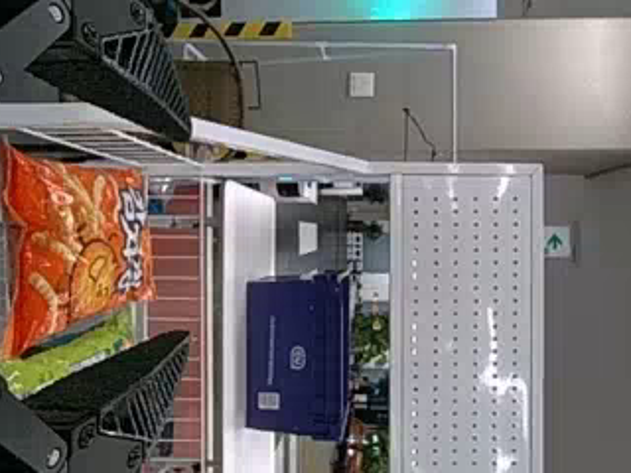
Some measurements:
Operator: Locate the orange bag with one point.
Robot: (75, 253)
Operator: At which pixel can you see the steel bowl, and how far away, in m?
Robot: I can't spot any steel bowl.
Operator: What's the range from the camera to point (572, 351)? Reply in plain English.
Robot: Its depth is about 2.93 metres.
